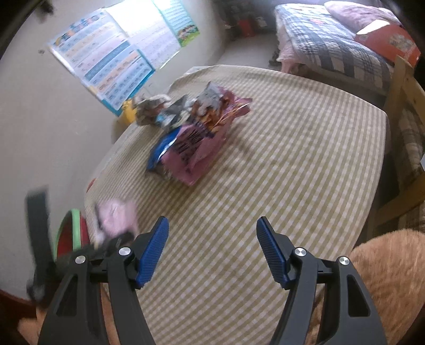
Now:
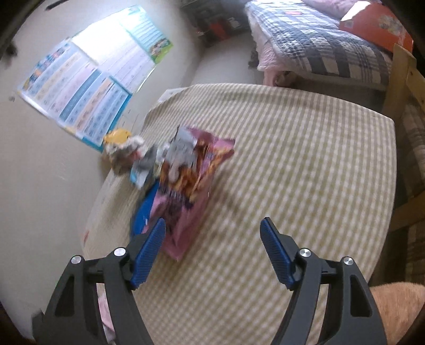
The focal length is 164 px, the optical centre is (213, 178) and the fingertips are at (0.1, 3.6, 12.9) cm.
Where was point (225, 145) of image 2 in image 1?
[244, 101]
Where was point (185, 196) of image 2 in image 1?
[207, 130]
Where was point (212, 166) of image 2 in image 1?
[233, 111]
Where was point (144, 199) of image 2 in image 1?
[168, 135]
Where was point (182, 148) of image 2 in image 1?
[211, 96]
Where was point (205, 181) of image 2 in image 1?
[227, 119]
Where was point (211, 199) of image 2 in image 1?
[226, 143]
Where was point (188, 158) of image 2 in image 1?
[214, 103]
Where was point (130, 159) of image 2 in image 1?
[156, 111]
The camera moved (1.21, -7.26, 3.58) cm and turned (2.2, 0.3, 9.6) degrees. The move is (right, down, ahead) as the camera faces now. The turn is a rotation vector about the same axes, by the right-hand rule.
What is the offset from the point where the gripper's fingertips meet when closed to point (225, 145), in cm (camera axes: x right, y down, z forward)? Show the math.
Same point in image 1: (244, 101)
Lens distortion: too large to triangulate
Depth ≈ 19.1 cm
Right of the camera = (x − centre x) × depth ÷ focal length = (225 − 213) × 19.1 ÷ 164 = 1.4 cm
Down from the camera = (y − centre y) × depth ÷ focal length = (145 − 178) × 19.1 ÷ 164 = -3.8 cm
From the fingertips = (right, down, depth) − fingertips = (1.4, -3.8, 19.1) − (0.1, 3.6, 12.9) = (1.3, -7.4, 6.2) cm
Between the fingers? no
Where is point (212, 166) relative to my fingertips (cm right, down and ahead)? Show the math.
Same point in image 1: (233, 111)
Lens distortion: too large to triangulate
Depth ≈ 17.9 cm
Right of the camera = (x − centre x) × depth ÷ focal length = (212 − 213) × 17.9 ÷ 164 = -0.1 cm
Down from the camera = (y − centre y) × depth ÷ focal length = (166 − 178) × 17.9 ÷ 164 = -1.3 cm
From the fingertips = (right, down, depth) − fingertips = (-0.1, -1.3, 17.9) − (0.1, 3.6, 12.9) = (-0.2, -4.9, 5.0) cm
Between the fingers? no
